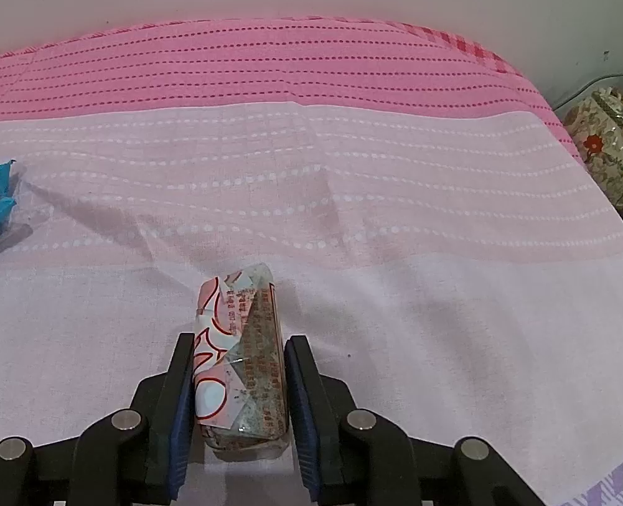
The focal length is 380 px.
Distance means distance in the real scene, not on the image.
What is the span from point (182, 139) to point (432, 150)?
0.488ft

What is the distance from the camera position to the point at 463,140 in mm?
240

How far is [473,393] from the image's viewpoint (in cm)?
13.0

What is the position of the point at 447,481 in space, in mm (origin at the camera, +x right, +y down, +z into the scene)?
(32, 49, 69)

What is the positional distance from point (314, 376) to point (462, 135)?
0.696ft

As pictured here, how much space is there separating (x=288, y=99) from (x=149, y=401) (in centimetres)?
20.9

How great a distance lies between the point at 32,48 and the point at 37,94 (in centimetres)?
11.3

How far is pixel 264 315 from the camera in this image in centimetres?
10.7

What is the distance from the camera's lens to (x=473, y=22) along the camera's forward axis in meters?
0.358

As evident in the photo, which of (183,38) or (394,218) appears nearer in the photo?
(394,218)

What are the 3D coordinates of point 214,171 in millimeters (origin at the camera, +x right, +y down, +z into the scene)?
(-47, -41, 183)

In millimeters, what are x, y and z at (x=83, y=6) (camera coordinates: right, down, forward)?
(-203, -237, 260)

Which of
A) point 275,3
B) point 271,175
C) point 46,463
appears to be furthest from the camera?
point 275,3

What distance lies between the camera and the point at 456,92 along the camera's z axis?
279mm

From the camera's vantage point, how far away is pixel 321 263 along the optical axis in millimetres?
157

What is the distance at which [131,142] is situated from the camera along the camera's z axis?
0.191 meters

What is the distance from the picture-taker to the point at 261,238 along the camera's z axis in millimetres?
160

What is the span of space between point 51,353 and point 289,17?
1.147ft

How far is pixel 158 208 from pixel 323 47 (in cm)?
21.3

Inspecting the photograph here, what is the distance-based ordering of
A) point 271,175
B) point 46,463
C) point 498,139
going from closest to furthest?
point 46,463 → point 271,175 → point 498,139

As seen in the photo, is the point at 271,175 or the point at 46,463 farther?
the point at 271,175

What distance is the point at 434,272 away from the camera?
0.535ft

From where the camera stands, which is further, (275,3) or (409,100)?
(275,3)
